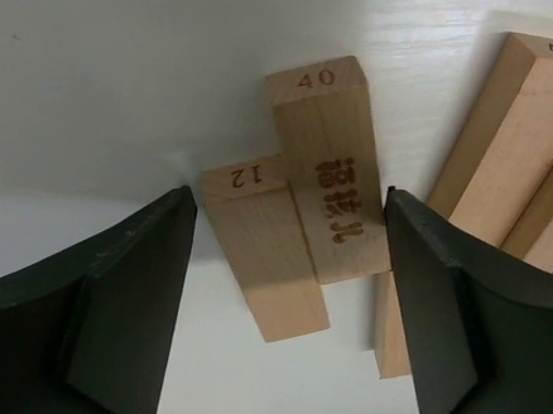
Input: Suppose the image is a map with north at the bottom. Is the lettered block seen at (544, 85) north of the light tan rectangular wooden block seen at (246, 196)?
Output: no
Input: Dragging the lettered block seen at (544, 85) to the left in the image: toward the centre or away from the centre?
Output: toward the centre
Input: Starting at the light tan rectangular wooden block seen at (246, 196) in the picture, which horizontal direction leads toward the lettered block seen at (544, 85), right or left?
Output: right
